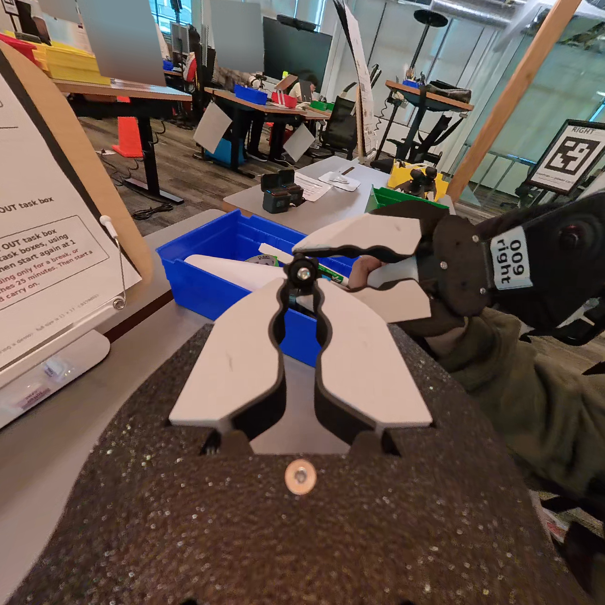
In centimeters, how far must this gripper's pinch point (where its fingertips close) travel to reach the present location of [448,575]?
11.9

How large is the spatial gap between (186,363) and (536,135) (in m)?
6.884

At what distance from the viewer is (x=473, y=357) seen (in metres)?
0.269

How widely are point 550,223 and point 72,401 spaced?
1.465 ft

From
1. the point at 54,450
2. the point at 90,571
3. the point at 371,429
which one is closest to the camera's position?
the point at 90,571

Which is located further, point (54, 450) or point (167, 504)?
point (54, 450)

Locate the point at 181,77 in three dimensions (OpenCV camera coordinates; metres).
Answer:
(-1.900, -3.550, 4.002)

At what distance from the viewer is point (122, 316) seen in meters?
0.378

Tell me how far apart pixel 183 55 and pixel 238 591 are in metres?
5.508

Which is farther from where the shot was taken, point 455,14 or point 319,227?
point 455,14

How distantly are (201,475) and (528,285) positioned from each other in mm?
208

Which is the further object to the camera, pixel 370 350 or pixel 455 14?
pixel 455 14

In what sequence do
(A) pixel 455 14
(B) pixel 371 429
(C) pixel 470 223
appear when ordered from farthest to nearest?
(A) pixel 455 14 → (C) pixel 470 223 → (B) pixel 371 429

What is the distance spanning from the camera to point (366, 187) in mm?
1220

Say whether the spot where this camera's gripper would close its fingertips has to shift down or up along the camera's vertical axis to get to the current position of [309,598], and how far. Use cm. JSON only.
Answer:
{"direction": "down", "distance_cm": 5.3}

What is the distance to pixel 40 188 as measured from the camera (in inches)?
8.71

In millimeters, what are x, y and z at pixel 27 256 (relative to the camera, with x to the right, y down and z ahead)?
(-229, -38, 212)

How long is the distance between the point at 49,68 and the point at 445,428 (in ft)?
6.173

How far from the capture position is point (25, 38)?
1110 millimetres

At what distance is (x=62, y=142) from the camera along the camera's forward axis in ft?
0.776

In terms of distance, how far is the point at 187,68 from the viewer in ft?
12.283

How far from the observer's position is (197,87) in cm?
379.3

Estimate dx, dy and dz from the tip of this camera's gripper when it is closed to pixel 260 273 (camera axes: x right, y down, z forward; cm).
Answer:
(-5.8, -2.9, 20.9)

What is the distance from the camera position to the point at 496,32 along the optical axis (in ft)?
16.171

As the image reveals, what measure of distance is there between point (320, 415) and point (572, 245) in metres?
0.164

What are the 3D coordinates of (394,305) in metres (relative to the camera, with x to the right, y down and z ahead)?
(0.059, 0.002, 0.164)

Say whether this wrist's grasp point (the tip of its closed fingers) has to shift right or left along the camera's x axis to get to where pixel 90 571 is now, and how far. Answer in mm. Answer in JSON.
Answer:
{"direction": "left", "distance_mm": 32}
